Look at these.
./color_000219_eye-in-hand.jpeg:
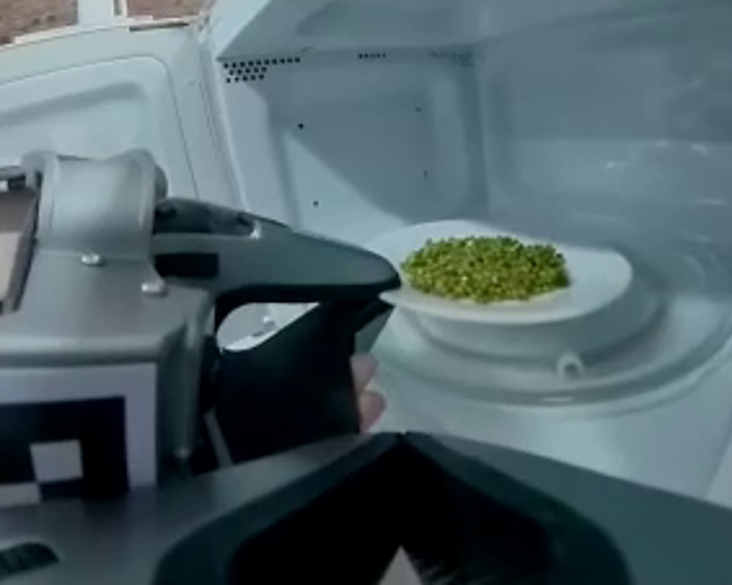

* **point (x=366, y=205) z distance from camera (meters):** 0.306
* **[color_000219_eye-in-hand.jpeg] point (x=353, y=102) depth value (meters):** 0.269
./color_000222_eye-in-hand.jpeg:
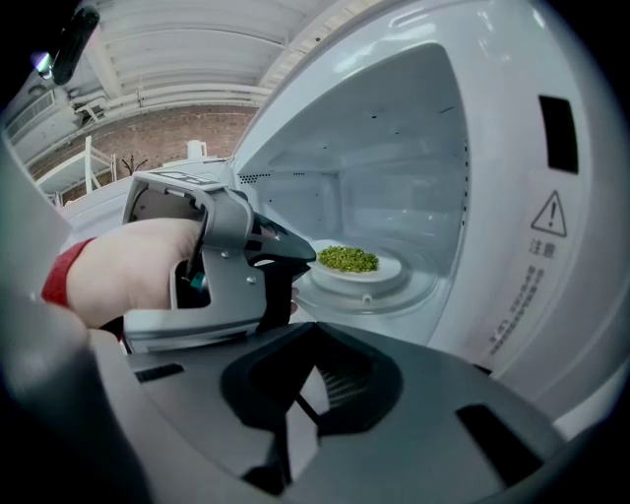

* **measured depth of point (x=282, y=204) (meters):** 0.269
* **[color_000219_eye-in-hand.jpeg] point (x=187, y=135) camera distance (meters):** 0.221
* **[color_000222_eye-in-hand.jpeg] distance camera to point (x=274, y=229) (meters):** 0.131
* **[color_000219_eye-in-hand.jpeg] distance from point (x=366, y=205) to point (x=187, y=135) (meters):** 0.143
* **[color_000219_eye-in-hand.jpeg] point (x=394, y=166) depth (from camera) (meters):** 0.311
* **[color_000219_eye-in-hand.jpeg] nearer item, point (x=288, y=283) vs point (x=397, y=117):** point (x=288, y=283)
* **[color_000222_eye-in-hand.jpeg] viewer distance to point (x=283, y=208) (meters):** 0.274
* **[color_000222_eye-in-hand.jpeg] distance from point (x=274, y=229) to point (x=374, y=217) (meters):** 0.257
